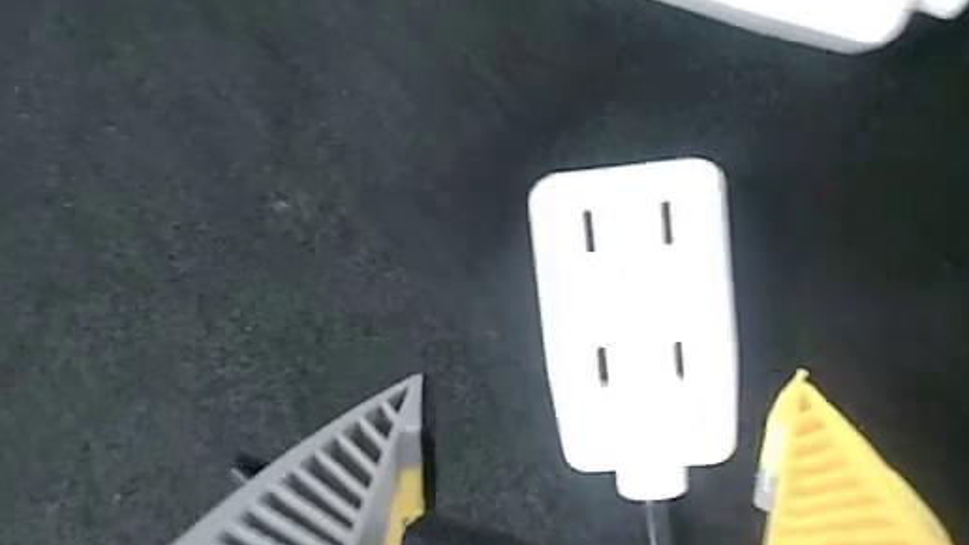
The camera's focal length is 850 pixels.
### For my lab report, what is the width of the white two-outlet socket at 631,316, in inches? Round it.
Close to 1 in.

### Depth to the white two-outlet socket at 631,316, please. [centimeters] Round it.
Close to 12 cm.

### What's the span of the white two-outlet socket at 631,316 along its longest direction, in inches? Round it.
Around 2 in long.

